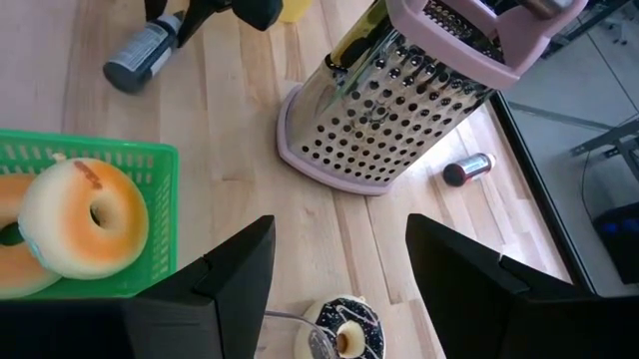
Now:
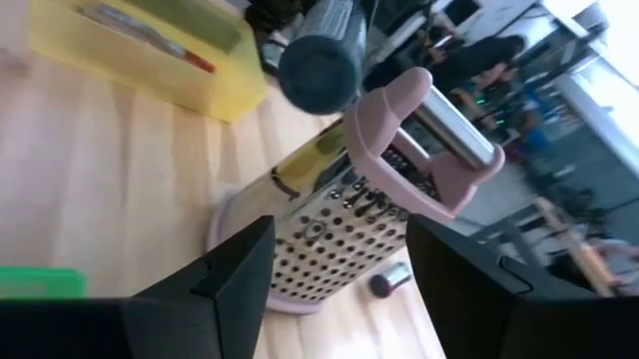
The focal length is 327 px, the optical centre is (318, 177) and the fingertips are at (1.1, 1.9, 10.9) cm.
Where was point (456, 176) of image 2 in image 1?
[525, 30]
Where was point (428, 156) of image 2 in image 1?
[495, 15]
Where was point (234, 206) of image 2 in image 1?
[297, 99]
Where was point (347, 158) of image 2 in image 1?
[390, 21]
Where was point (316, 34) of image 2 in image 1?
out of view
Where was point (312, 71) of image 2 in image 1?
out of view
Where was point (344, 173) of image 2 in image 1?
[390, 40]
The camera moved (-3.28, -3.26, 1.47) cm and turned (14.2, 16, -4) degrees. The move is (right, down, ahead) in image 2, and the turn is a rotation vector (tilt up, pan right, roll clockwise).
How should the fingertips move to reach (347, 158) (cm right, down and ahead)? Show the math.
Same point in image 1: (390, 21)
Lens distortion: small
Without the rotation = (390, 21) rotated by (-14.2, -16, 4) degrees = (302, 116)
Parallax in x = 302 - 347 = -45 px
Pixels from centre = 302 - 318 = -16 px
Depth = (focal length · move right - pixels from centre · move ahead) / parallax = (327 · (-3.28) - (-16) · 1.47) / (-45) = (-1072.56 - (-23.52)) / (-45) = -1049.04 / (-45) = 23.3 cm
Right of the camera = (x - centre x) · depth / focal length = (347 - 318) · 23.3 / 327 = 2.1 cm
Down from the camera = (y - centre y) · depth / focal length = (158 - 177) · 23.3 / 327 = -1.4 cm
From the fingertips = (right, down, depth) - fingertips = (2.1, -1.4, 23.3) - (1.1, 1.9, 10.9) = (1.0, -3.3, 12.4) cm
If I closed now, would that point be between the fingertips? no
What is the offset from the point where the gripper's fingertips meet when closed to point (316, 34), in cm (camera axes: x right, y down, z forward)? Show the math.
Same point in image 1: out of view, so can't triangulate
Depth by eye ≈ 12.7 cm
Right of the camera = (x - centre x) · depth / focal length = (316 - 318) · 12.7 / 327 = -0.1 cm
Down from the camera = (y - centre y) · depth / focal length = (34 - 177) · 12.7 / 327 = -5.6 cm
From the fingertips = (right, down, depth) - fingertips = (-0.1, -5.6, 12.7) - (1.1, 1.9, 10.9) = (-1.2, -7.5, 1.8) cm
If I closed now, would that point be between the fingertips? no
